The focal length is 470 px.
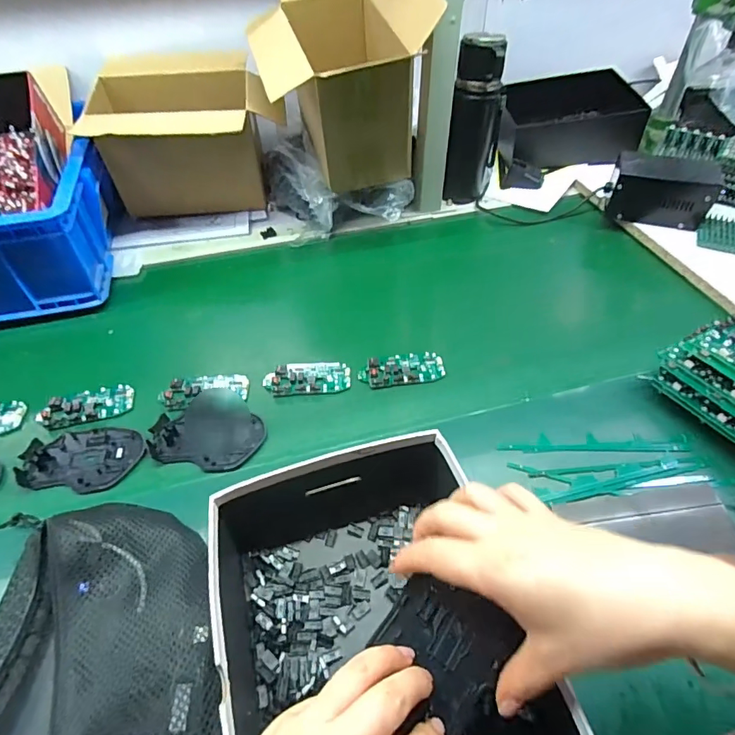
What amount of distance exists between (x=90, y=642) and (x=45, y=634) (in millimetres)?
35

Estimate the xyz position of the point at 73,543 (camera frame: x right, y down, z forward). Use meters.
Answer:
(-0.223, 0.134, 0.354)

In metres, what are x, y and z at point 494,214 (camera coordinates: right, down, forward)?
(0.210, -0.253, 0.772)

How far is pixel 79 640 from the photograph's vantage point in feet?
1.06

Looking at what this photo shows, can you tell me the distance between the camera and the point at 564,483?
1.450 feet

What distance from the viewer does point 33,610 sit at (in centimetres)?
33.6

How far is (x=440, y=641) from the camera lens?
11.00 inches

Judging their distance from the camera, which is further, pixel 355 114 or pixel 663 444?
pixel 355 114

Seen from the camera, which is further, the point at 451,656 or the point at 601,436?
the point at 601,436

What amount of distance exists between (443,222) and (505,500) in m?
0.57

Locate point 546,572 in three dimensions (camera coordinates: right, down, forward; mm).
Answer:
(88, 101, 230)

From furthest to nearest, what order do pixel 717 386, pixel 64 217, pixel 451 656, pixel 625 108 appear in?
1. pixel 625 108
2. pixel 64 217
3. pixel 717 386
4. pixel 451 656

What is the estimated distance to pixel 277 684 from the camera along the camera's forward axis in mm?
332

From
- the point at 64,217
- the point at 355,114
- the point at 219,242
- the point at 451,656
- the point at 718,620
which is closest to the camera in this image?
the point at 718,620

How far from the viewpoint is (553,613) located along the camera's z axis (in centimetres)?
21.8

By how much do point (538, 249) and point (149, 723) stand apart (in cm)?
73.0

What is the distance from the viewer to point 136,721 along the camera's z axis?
0.982ft

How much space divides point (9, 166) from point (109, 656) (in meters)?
0.62

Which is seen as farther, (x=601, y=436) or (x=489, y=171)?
(x=489, y=171)

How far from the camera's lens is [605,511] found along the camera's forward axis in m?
0.41

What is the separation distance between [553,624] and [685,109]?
3.041 ft

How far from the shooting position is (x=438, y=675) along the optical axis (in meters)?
0.27

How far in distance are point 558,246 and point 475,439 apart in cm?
41.2
